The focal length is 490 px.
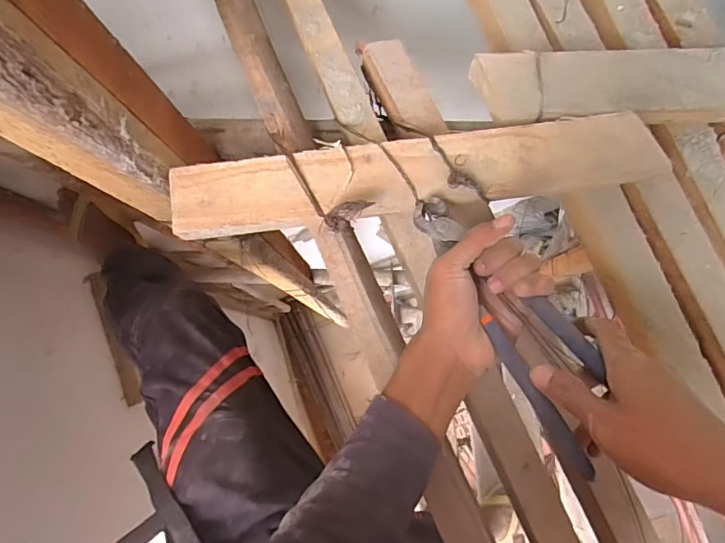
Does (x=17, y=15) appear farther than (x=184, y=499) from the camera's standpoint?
No

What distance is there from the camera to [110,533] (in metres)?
0.83

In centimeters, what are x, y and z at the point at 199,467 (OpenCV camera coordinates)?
(-14.8, 18.0, 45.7)

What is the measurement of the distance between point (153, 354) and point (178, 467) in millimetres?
120

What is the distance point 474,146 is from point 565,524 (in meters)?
0.32

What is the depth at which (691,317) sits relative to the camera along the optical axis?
42.5cm

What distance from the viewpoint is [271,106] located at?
1.498 ft

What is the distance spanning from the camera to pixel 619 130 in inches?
15.86

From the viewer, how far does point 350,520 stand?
0.30m

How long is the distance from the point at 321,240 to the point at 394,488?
212 mm

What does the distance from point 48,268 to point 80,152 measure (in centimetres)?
76.4

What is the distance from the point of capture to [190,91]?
2.516ft

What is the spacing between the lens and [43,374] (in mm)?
870

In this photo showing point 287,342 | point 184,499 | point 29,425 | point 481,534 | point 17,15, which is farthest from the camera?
point 287,342

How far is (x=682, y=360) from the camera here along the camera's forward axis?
16.44 inches

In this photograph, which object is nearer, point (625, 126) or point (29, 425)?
point (625, 126)

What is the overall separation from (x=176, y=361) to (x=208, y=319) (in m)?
0.07

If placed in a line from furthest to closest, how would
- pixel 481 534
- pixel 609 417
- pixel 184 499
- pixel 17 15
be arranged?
pixel 184 499
pixel 481 534
pixel 609 417
pixel 17 15

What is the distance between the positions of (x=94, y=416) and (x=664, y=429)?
95.8 centimetres

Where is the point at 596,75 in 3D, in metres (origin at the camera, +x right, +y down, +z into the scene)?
(0.202, -0.169, 0.406)

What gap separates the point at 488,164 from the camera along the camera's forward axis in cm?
40.2

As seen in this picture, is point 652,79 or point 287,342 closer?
point 652,79

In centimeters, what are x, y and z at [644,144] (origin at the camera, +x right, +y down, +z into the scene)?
(24.1, -10.8, 39.9)
